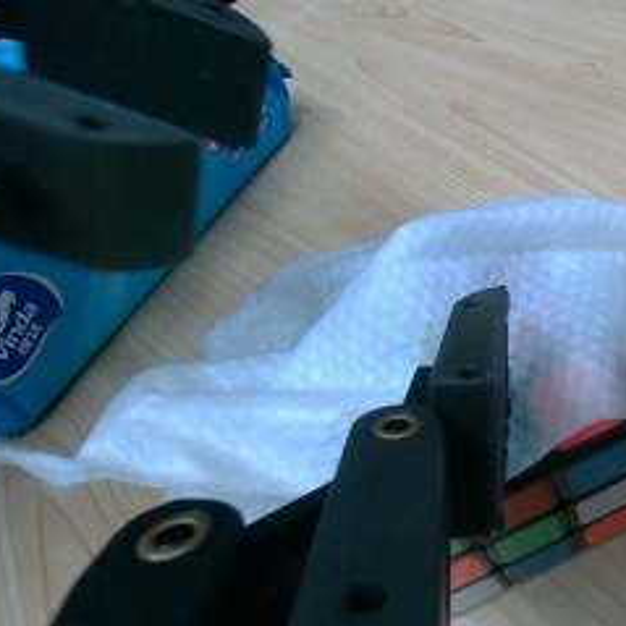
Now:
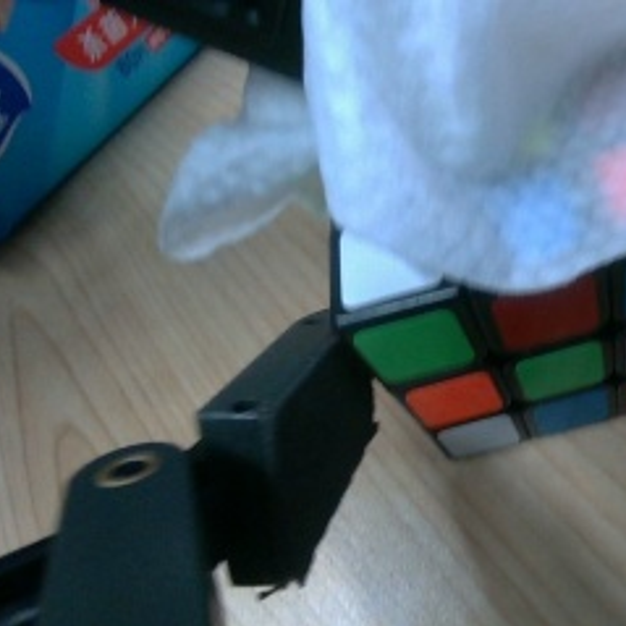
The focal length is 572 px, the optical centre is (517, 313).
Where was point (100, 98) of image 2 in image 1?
[118, 292]
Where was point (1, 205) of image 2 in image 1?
[31, 399]
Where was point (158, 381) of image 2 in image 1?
hidden
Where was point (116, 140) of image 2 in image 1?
[130, 322]
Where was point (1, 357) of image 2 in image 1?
[28, 545]
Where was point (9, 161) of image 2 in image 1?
[40, 361]
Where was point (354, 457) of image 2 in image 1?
on the gripper
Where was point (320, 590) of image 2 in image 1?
out of view
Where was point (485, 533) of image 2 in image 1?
out of view
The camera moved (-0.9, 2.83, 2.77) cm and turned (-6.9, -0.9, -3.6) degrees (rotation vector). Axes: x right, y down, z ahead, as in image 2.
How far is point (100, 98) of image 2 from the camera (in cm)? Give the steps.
Same point in image 1: (118, 292)
Lens distortion: small
Without the rotation = (118, 292) rotated by (6.9, 0.9, 3.6) degrees = (130, 198)
Parallax in y = 198 − 98 = 100 px
Pixels from centre = 198 − 313 = -115 px
Depth = (focal length × move down − pixels from centre × move ahead) ÷ parallax = (572 × 2.83 − (-115) × 2.77) ÷ 100 = (1618.76 − (-318.55)) ÷ 100 = 1937.31 ÷ 100 = 19.4 cm
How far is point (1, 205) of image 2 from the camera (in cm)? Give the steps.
Same point in image 1: (31, 399)
Lens distortion: small
Without the rotation = (31, 399) rotated by (6.9, 0.9, 3.6) degrees = (48, 299)
Parallax in y = 299 − 205 = 94 px
Pixels from centre = 299 − 313 = -14 px
Depth = (focal length × move down − pixels from centre × move ahead) ÷ parallax = (572 × 2.83 − (-14) × 2.77) ÷ 94 = (1618.76 − (-38.78)) ÷ 94 = 1657.54 ÷ 94 = 17.6 cm
